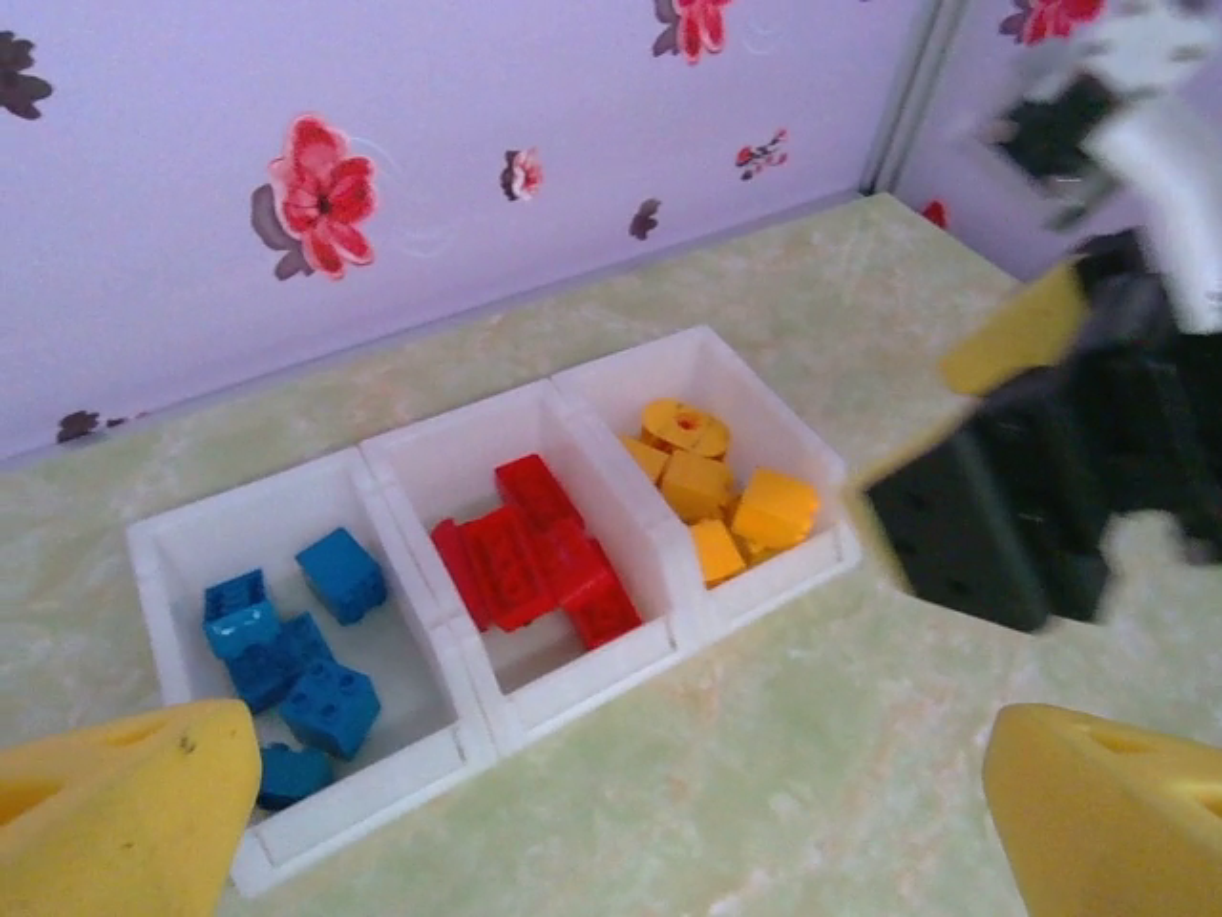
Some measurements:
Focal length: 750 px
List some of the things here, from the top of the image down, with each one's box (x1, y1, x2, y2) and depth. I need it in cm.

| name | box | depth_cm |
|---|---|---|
| white plastic bin | [552, 327, 861, 638] | 52.1 |
| white plastic bin | [361, 380, 703, 755] | 41.7 |
| yellow toy block | [640, 399, 731, 458] | 50.9 |
| yellow toy block | [621, 436, 668, 485] | 48.8 |
| white plastic bin | [128, 449, 495, 894] | 35.3 |
| yellow toy block | [661, 451, 733, 523] | 47.4 |
| red toy block | [495, 453, 584, 531] | 47.9 |
| yellow toy block | [731, 468, 819, 550] | 43.9 |
| red toy block | [460, 506, 556, 630] | 41.7 |
| red toy block | [432, 518, 491, 632] | 43.7 |
| red toy block | [533, 518, 615, 609] | 42.3 |
| yellow toy block | [689, 520, 747, 588] | 44.2 |
| blue toy block | [296, 527, 388, 625] | 41.2 |
| blue toy block | [204, 567, 267, 621] | 40.2 |
| red toy block | [565, 573, 642, 650] | 42.7 |
| blue toy block | [202, 602, 283, 659] | 37.1 |
| blue toy block | [279, 661, 380, 760] | 35.9 |
| blue toy block | [256, 743, 334, 812] | 34.6 |

